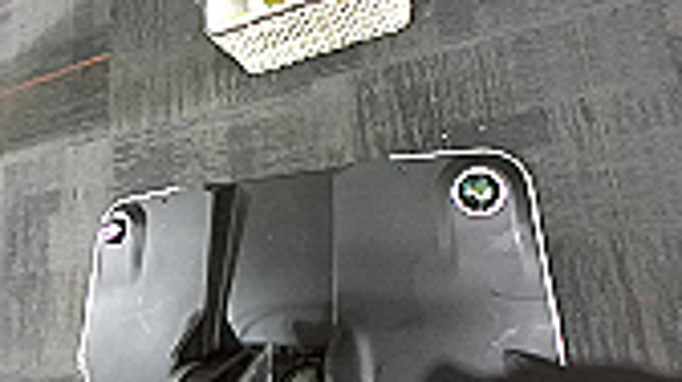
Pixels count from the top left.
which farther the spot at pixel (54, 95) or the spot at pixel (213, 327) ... The spot at pixel (54, 95)
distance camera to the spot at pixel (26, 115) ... 44 inches
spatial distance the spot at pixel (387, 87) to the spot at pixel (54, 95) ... 41 inches
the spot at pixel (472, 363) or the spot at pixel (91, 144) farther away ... The spot at pixel (91, 144)
